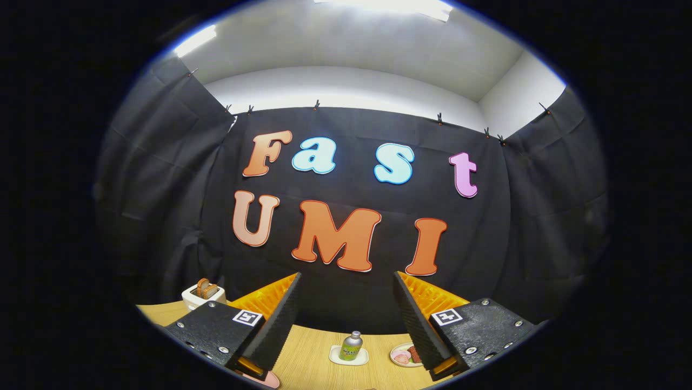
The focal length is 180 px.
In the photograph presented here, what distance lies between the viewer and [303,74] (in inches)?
47.97

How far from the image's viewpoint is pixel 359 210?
719mm

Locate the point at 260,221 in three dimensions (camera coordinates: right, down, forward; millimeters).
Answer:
(-423, 102, 751)

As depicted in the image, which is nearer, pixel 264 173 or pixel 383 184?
pixel 383 184

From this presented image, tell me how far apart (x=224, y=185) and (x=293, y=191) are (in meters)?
0.48

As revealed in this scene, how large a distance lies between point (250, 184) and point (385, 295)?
878 millimetres

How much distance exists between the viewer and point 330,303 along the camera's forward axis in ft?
2.13

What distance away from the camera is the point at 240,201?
785mm

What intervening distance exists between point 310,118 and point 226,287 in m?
1.20

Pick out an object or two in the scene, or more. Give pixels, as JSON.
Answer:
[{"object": "small green-labelled bottle", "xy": [351, 346]}, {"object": "wooden table", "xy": [311, 352]}]

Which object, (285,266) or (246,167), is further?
(246,167)

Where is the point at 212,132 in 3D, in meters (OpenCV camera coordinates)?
(-0.912, -0.525, 0.816)

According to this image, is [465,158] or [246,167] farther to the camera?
[246,167]

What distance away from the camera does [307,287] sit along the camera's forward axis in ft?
2.19

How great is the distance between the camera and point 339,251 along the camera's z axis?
0.69m

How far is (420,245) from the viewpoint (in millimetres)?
683

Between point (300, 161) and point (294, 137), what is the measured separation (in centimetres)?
18.7

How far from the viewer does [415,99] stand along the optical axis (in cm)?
122.8
